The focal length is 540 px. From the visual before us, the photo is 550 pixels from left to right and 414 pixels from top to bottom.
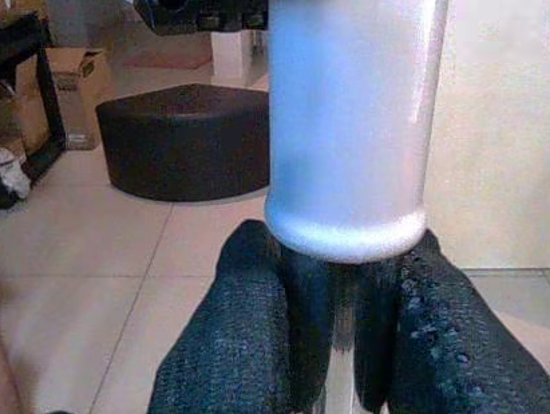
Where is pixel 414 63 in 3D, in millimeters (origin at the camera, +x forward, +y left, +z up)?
(64, -17, 17)

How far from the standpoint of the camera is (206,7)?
11.8 cm

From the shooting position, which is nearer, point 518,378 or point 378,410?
point 518,378

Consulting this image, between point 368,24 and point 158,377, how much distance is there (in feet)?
0.158

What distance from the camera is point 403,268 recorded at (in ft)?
0.259

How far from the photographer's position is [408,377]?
0.073 m

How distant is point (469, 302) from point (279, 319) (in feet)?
0.085

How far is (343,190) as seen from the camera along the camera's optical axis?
0.221 feet

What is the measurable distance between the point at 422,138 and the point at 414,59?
0.034ft

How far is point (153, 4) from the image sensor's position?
117 millimetres

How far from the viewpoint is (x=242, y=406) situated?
0.057 meters

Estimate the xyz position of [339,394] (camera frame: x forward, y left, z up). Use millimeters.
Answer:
(82, -10, -29)

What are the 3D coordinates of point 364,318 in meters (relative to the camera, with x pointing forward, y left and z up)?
(0.075, -0.013, -0.015)

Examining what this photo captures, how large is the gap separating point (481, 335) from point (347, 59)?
0.037m

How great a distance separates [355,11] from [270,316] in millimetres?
39

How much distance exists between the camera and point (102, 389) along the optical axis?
3.691 ft

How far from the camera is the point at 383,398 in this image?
0.086 meters

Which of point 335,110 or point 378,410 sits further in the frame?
point 378,410

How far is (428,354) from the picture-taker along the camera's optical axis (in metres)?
0.067
